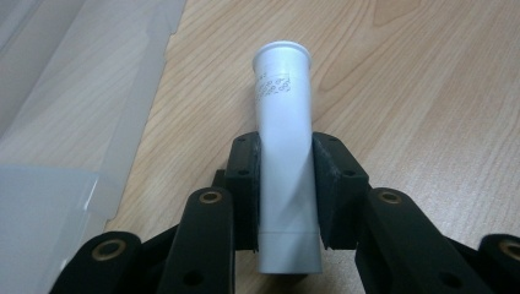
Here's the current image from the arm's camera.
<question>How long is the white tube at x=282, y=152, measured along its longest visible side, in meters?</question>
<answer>0.075 meters</answer>
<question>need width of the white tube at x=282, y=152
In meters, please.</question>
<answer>0.017 meters</answer>
